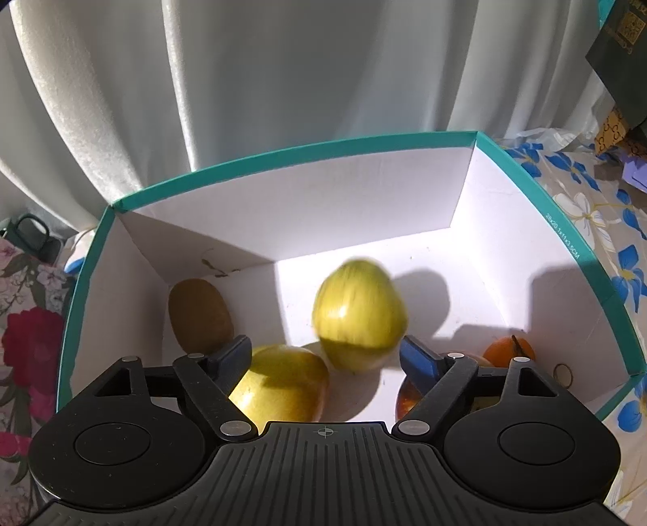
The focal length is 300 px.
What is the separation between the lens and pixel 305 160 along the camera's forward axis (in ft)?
0.633

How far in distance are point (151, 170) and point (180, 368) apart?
11.13 inches

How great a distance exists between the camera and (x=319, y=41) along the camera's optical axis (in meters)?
0.242

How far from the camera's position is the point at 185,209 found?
199mm

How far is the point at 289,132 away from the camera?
32.0 centimetres

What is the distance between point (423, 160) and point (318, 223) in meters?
0.097

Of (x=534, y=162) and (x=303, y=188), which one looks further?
(x=534, y=162)

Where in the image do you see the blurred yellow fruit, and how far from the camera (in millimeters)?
(358,313), 153 millimeters

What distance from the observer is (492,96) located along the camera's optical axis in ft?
1.061

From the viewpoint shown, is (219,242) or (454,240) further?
(454,240)

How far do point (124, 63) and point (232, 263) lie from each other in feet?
0.729

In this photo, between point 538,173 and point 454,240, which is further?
point 538,173

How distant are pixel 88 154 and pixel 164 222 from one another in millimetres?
160

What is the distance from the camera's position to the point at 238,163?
0.604ft

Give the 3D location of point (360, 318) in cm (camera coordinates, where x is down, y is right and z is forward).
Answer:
(2.6, 1.9, 15.3)

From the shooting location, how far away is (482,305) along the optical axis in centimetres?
22.7

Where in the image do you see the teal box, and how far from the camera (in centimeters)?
(538, 198), 15.7 centimeters

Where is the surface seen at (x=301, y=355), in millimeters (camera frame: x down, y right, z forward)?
(49, -12, 162)

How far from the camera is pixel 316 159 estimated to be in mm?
194
